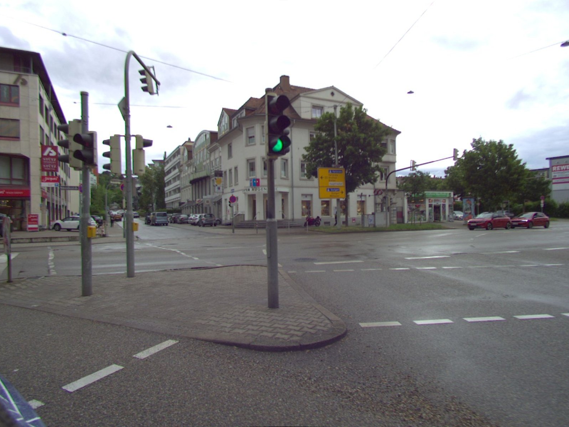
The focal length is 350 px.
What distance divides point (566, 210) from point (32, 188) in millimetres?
77087

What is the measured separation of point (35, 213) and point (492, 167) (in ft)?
156

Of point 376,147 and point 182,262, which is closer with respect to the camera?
point 182,262

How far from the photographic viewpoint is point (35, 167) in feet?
107

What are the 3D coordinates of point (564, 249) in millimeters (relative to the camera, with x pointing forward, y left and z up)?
(12916, -10235, -1290)

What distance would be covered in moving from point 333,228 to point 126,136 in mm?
29592

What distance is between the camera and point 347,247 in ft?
48.2

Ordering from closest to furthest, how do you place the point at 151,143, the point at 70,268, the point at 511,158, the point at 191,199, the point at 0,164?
1. the point at 151,143
2. the point at 70,268
3. the point at 0,164
4. the point at 511,158
5. the point at 191,199

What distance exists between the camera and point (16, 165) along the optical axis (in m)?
34.0

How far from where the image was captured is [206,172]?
193ft

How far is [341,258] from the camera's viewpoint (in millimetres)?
11595

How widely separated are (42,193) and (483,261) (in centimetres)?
3699

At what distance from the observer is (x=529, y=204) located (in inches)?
2628

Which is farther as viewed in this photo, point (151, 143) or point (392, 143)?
point (392, 143)

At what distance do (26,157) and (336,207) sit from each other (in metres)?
30.8

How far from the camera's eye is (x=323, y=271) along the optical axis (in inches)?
351

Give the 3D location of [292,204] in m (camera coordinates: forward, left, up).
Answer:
(37.48, -0.82, 0.97)

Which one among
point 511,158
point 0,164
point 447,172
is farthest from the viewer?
point 447,172

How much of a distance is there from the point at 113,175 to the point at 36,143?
32040mm

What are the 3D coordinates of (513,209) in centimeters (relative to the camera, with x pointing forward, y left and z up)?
(6840, -4423, 69)

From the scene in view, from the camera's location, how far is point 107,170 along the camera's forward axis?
7.51 meters

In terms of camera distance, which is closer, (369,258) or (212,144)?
(369,258)

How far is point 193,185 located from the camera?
65.4m
